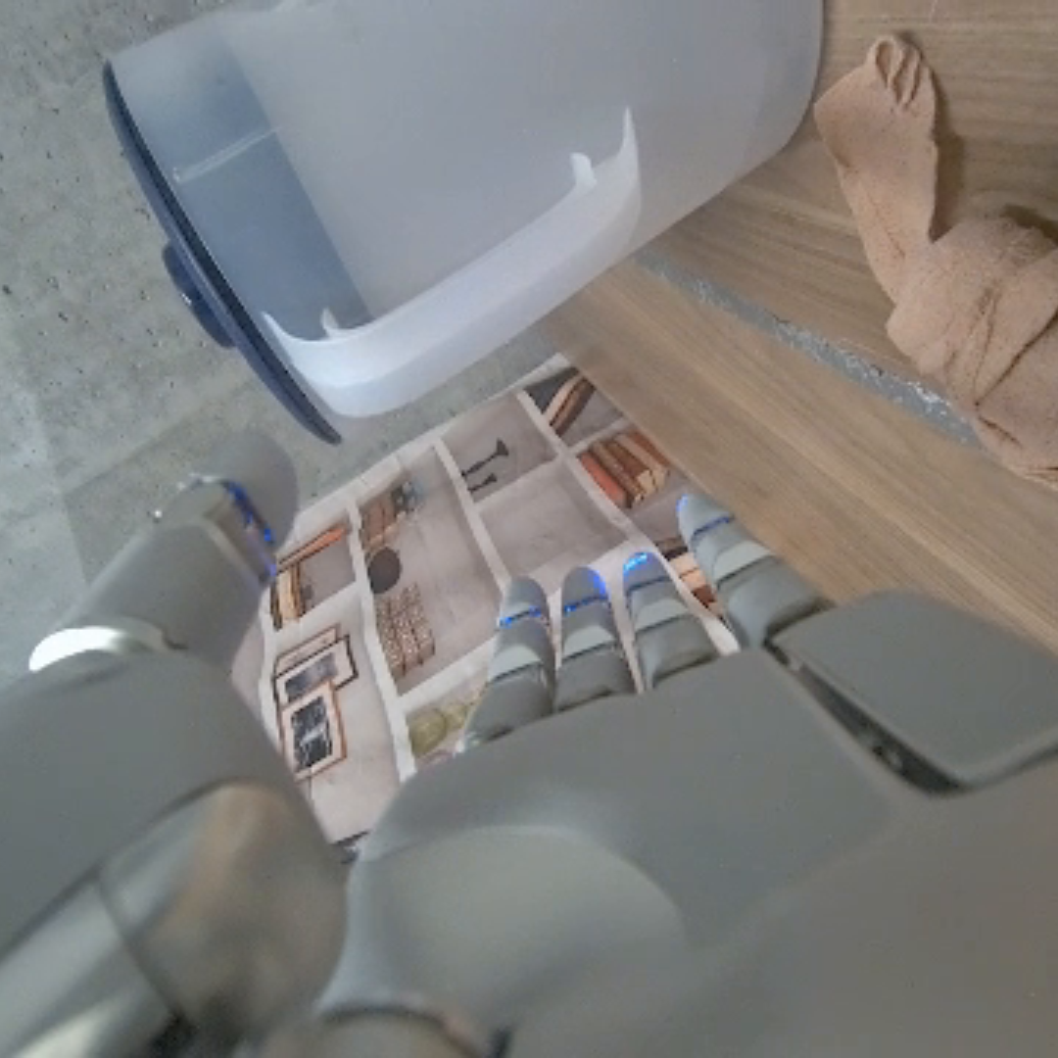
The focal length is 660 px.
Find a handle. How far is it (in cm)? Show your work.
Pixel: (383, 362)
Opposite edges: (303, 378), (640, 186)
Apparent size = √((640 − 303)² + (378 − 186)²) = 388 px
True size ≈ 13.8 cm
Distance = focal length × true size / apparent size = 660 × 13.8 / 388 = 23.5 cm
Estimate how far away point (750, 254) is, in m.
0.416
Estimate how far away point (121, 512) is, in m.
0.968
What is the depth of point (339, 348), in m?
0.219
